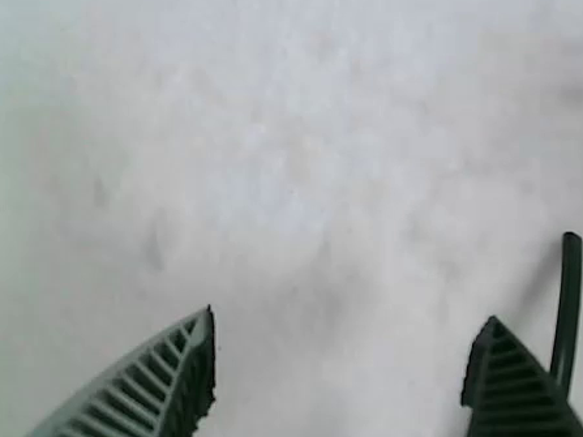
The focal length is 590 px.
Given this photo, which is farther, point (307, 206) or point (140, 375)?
point (307, 206)

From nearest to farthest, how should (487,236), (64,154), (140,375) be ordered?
(140,375), (487,236), (64,154)

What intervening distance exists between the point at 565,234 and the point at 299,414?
8.7cm

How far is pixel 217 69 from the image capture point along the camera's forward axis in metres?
0.197

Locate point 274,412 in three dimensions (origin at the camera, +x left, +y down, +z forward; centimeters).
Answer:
(0.5, 5.4, 16.5)

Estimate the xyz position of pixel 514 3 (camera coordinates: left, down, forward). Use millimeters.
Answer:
(-68, -66, 186)

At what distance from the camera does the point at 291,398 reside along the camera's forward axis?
6.51 inches

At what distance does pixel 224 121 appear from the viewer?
19.2 cm

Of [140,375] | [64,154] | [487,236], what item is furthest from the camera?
[64,154]

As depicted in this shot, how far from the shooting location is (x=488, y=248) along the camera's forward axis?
0.552 ft

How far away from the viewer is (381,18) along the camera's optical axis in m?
0.192

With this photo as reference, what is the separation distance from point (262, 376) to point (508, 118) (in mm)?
103

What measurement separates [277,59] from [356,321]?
8.9 cm

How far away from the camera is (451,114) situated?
0.180 meters

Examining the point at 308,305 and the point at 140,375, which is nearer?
the point at 140,375

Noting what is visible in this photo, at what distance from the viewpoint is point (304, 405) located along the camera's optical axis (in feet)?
0.540

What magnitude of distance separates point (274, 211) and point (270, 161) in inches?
0.66

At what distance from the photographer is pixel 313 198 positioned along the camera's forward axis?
18.0cm

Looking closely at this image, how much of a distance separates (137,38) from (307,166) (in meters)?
0.079

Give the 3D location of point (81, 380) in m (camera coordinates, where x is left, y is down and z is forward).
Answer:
(0.064, 0.050, 0.176)

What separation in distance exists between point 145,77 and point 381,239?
3.86 inches

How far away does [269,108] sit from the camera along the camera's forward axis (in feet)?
0.624
